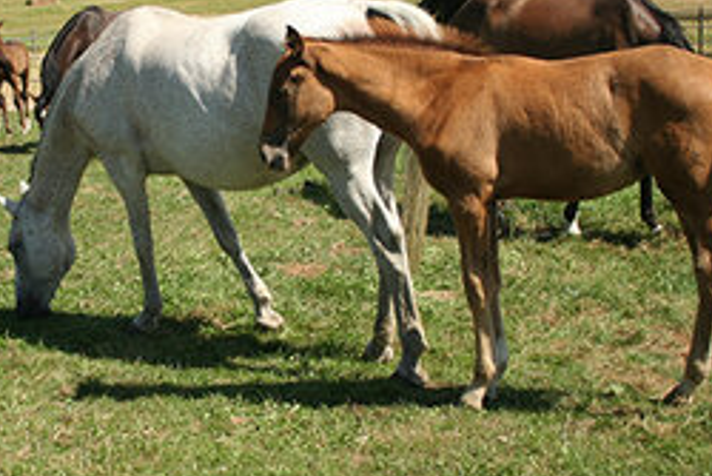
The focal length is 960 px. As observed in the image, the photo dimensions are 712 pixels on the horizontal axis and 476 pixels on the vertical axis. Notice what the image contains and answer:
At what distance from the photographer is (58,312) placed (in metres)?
7.81

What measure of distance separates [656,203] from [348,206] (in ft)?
17.5

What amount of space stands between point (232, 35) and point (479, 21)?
606cm

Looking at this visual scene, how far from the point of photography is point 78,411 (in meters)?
5.70

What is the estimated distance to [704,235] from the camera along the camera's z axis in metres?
5.54

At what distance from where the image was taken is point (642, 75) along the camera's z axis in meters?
5.43

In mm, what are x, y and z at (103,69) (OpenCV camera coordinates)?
(-1894, -1271, 7038)

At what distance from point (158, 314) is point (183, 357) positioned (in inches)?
31.0

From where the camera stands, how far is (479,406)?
18.8 ft

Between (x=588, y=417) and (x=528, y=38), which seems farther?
(x=528, y=38)

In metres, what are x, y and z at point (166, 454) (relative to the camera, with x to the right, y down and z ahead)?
(-1.01, 1.15, 5.09)

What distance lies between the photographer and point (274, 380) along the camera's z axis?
6.23m

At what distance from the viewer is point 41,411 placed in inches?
224

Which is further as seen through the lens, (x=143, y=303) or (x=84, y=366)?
(x=143, y=303)

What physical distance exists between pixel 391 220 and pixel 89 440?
232cm

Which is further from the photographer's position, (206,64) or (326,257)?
(326,257)

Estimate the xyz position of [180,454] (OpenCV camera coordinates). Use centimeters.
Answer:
(-93, 115, 509)

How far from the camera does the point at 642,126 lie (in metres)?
5.43

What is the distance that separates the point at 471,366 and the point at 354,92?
6.47 ft

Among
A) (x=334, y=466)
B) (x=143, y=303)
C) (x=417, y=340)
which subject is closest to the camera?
(x=334, y=466)

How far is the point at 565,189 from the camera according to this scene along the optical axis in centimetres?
568

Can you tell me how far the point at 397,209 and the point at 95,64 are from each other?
8.29 feet

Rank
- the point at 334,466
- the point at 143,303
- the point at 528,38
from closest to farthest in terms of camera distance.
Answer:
the point at 334,466 → the point at 143,303 → the point at 528,38
